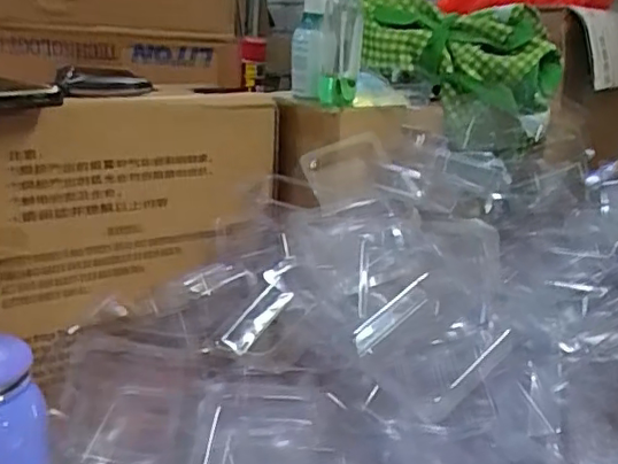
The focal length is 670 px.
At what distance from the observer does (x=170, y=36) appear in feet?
2.689

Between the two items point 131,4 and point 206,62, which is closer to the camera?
point 206,62

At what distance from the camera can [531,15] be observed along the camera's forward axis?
2.149 feet

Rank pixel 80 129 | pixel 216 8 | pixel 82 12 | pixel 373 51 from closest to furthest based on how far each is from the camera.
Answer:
pixel 80 129
pixel 373 51
pixel 82 12
pixel 216 8

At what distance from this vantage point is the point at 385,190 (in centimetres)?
53.7

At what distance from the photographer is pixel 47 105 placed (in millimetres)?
487

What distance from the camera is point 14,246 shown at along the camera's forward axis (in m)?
0.520

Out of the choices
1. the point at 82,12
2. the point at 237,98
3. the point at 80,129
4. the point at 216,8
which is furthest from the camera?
the point at 216,8

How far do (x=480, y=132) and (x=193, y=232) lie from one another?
0.868 ft

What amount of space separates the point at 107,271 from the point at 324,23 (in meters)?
0.297

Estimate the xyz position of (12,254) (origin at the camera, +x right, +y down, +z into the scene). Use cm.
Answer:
(-22.7, 1.7, 52.0)

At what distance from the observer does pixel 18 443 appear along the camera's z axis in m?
0.405

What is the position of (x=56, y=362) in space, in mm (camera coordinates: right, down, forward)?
(-208, 108, 559)

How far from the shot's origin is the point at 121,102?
0.545 m

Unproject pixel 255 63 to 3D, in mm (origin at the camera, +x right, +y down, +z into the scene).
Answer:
(-143, -452, 1799)

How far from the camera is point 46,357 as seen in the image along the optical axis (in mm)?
557

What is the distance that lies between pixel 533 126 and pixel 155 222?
0.361m

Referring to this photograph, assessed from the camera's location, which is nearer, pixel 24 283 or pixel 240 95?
pixel 24 283

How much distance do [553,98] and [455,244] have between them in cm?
22.7

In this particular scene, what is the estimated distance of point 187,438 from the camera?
458 millimetres

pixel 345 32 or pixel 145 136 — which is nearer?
pixel 145 136

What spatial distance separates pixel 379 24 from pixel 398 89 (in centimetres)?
7.9

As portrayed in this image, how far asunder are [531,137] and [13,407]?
0.490m
